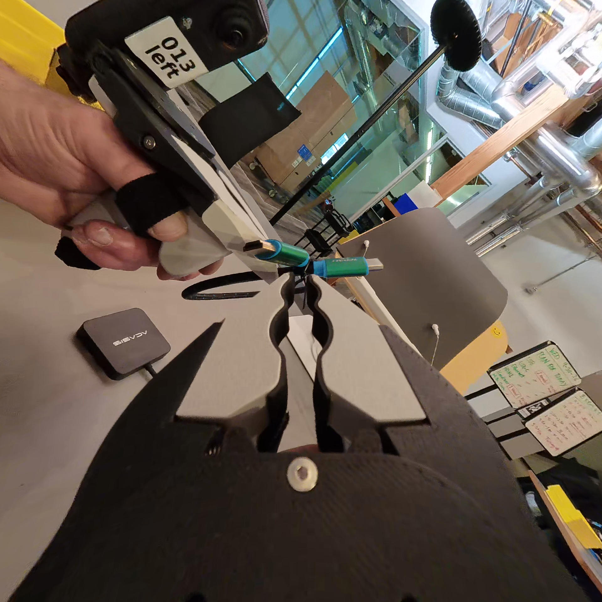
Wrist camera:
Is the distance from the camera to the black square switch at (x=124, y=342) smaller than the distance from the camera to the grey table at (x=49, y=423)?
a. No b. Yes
a
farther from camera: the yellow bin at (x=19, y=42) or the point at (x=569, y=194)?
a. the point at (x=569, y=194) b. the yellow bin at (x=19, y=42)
a
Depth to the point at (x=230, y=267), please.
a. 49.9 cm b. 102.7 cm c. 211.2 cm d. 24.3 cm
a
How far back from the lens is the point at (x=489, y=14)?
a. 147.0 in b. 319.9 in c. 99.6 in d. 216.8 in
c
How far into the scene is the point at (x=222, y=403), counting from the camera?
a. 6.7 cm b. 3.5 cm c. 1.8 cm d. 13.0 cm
a
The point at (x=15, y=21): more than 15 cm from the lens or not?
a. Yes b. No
a
